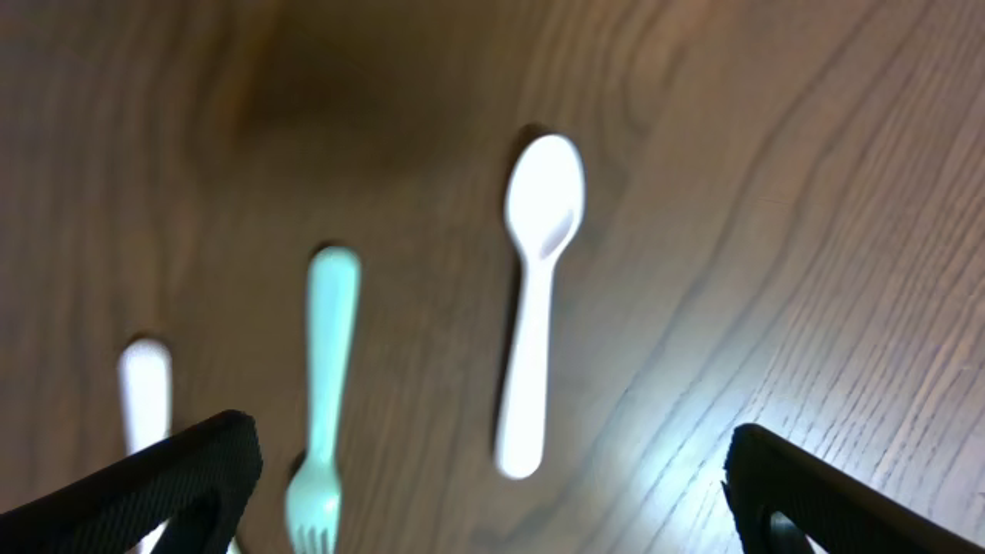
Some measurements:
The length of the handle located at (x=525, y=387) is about 10.5 centimetres.
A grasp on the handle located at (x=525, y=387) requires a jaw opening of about 1.8 centimetres.
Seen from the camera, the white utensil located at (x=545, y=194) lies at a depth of 22.6 centimetres.
